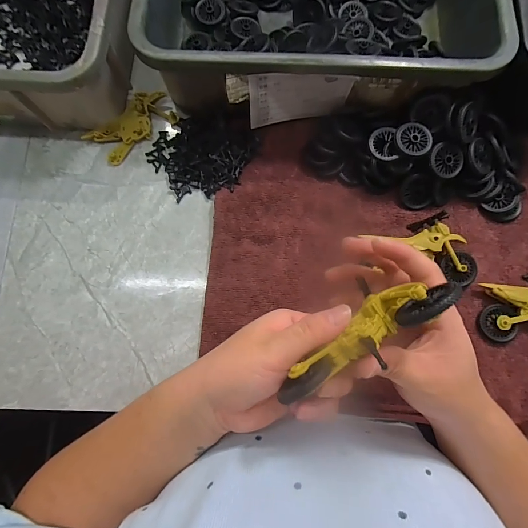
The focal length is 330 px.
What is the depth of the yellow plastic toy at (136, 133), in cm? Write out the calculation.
Edges: (96, 143), (165, 93)
Real span ≈ 9.9 cm
Span in pixels = √((165 - 96)² + (143 - 93)²) = 85 px
Depth = focal length · real span / span in pixels = 330 · 9.9 / 85 = 38.4 cm
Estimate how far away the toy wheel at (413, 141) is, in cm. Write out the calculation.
Edges: (395, 139), (432, 139)
Real span ≈ 3.9 cm
Span in pixels = 432 - 395 = 37 px
Depth = focal length · real span / span in pixels = 330 · 3.9 / 37 = 34.8 cm
